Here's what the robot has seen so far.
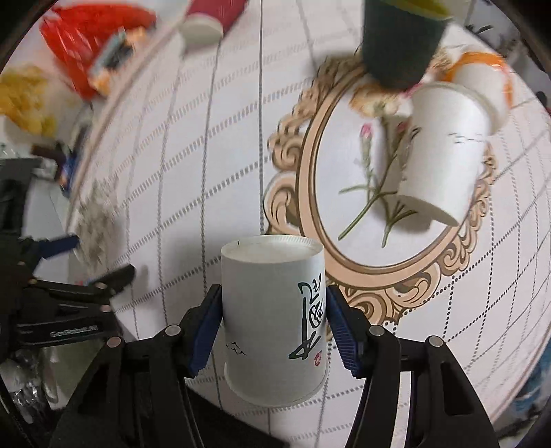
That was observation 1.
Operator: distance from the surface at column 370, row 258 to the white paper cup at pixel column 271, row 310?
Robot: 11 cm.
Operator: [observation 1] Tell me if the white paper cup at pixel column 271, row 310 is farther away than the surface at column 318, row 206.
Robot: No.
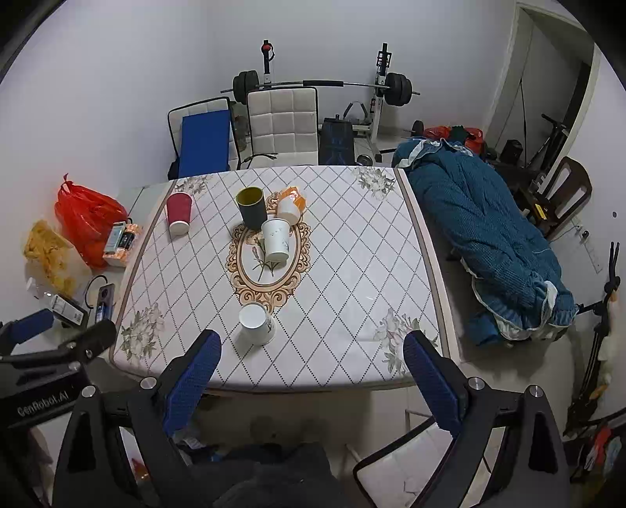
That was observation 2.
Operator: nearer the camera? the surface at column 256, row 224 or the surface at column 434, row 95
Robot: The surface at column 256, row 224.
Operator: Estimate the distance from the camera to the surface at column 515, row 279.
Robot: 82 cm.
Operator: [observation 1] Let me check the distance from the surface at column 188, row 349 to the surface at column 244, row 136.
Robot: 19 cm.
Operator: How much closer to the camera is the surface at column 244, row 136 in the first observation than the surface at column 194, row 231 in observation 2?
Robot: 45 cm.
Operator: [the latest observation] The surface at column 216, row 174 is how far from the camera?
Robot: 79 cm.
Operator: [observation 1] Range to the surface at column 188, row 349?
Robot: 7 cm.
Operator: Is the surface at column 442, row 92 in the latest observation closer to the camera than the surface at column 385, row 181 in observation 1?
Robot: No.
